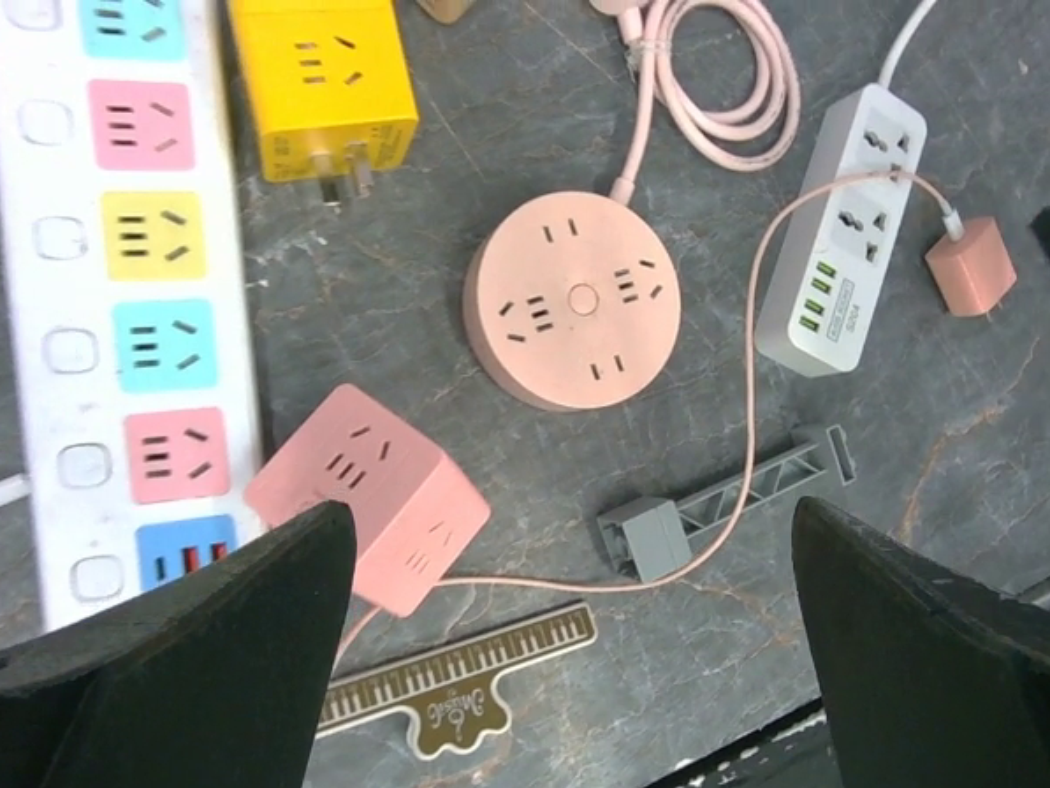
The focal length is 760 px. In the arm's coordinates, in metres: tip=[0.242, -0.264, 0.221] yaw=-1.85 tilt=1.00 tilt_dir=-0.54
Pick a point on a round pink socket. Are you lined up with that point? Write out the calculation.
Round pink socket: at (574, 301)
Spot straight below the gripper: (437, 499)
Gap right in the image ≈ 0.070 m
Gap up in the image ≈ 0.088 m
Image right, in the arm's axes = (cos(yaw), sin(yaw)) = (cos(-1.85), sin(-1.85)) = (-0.276, -0.961)
Image up, in the arm's axes = (-sin(yaw), cos(yaw)) = (0.961, -0.276)
Move = gap right · image right + gap up · image up = 0.070 · (-0.276, -0.961) + 0.088 · (0.961, -0.276) = (0.065, -0.092) m
New position = tip + move = (0.242, -0.264) + (0.065, -0.092) = (0.307, -0.356) m
Length of the move = √(0.065² + (-0.092)²) = 0.113 m
Lined up (within 0.02 m)? 0.113 ≥ 0.02, so no
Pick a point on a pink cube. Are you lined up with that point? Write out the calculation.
Pink cube: at (368, 498)
Spot straight below the gripper: (437, 499)
Gap right in the image ≈ -0.024 m
Gap up in the image ≈ 0.001 m
Image right, in the arm's axes = (cos(yaw), sin(yaw)) = (cos(-1.85), sin(-1.85)) = (-0.276, -0.961)
Image up, in the arm's axes = (-sin(yaw), cos(yaw)) = (0.961, -0.276)
Move = gap right · image right + gap up · image up = -0.024 · (-0.276, -0.961) + 0.001 · (0.961, -0.276) = (0.008, 0.023) m
New position = tip + move = (0.242, -0.264) + (0.008, 0.023) = (0.250, -0.241) m
Length of the move = √(0.008² + 0.023²) = 0.024 m
Lined up (within 0.02 m)? 0.024 ≥ 0.02, so no
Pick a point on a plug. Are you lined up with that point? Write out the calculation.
Plug: at (969, 275)
Spot straight below the gripper: (437, 499)
Gap right in the image ≈ 0.313 m
Gap up in the image ≈ 0.121 m
Image right, in the arm's axes = (cos(yaw), sin(yaw)) = (cos(-1.85), sin(-1.85)) = (-0.276, -0.961)
Image up, in the arm's axes = (-sin(yaw), cos(yaw)) = (0.961, -0.276)
Move = gap right · image right + gap up · image up = 0.313 · (-0.276, -0.961) + 0.121 · (0.961, -0.276) = (0.030, -0.334) m
New position = tip + move = (0.242, -0.264) + (0.030, -0.334) = (0.272, -0.598) m
Length of the move = √(0.030² + (-0.334)²) = 0.335 m
Lined up (within 0.02 m)? 0.335 ≥ 0.02, so no
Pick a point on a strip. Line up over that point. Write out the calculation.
Strip: at (843, 229)
Spot straight below the gripper: (437, 499)
Gap right in the image ≈ 0.221 m
Gap up in the image ≈ 0.136 m
Image right, in the arm's axes = (cos(yaw), sin(yaw)) = (cos(-1.85), sin(-1.85)) = (-0.276, -0.961)
Image up, in the arm's axes = (-sin(yaw), cos(yaw)) = (0.961, -0.276)
Move = gap right · image right + gap up · image up = 0.221 · (-0.276, -0.961) + 0.136 · (0.961, -0.276) = (0.070, -0.250) m
New position = tip + move = (0.242, -0.264) + (0.070, -0.250) = (0.312, -0.514) m
Length of the move = √(0.070² + (-0.250)²) = 0.260 m
Lined up before moving (within 0.02 m)? 0.260 ≥ 0.02, so no
